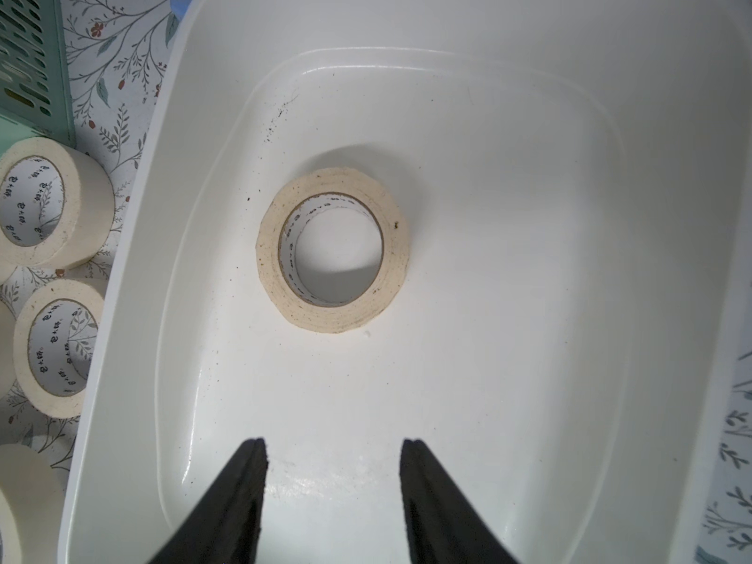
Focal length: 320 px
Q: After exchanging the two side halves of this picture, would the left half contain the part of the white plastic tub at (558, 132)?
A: yes
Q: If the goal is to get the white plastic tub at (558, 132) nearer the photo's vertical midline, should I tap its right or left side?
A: right
